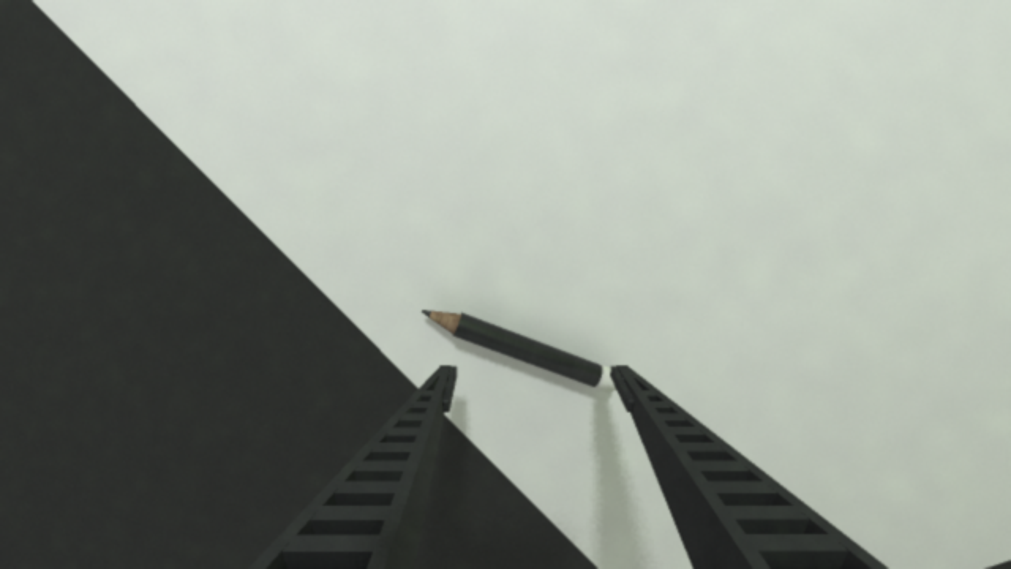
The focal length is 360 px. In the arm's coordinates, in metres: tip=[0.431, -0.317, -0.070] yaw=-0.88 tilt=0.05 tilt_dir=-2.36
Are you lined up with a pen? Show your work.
Pen: at (523, 348)
Where the gripper would land: (530, 344)
Offset right in the picture ≈ -0.003 m
Offset up in the picture ≈ 0.000 m
Picture right, in the arm's axes = (cos(yaw), sin(yaw)) = (cos(-0.88), sin(-0.88)) = (0.637, -0.771)
Picture up, in the arm's axes = (-sin(yaw), cos(yaw)) = (0.771, 0.637)
Move = offset right * picture right + offset up * picture up = -0.003 * (0.637, -0.771) + 0.000 * (0.771, 0.637) = (-0.002, 0.002) m
Goal = tip + move = (0.431, -0.317) + (-0.002, 0.002) = (0.429, -0.315) m
Length of the move = sqrt((-0.002)^2 + 0.002^2) = 0.003 m
Lined up (within 0.02 m)? 0.003 < 0.02, so yes
